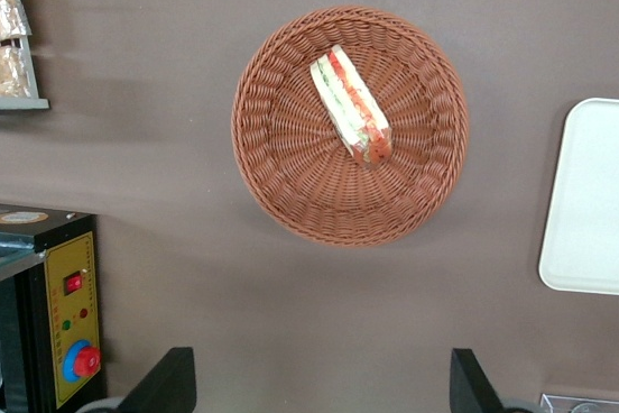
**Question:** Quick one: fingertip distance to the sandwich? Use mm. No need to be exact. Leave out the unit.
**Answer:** 361

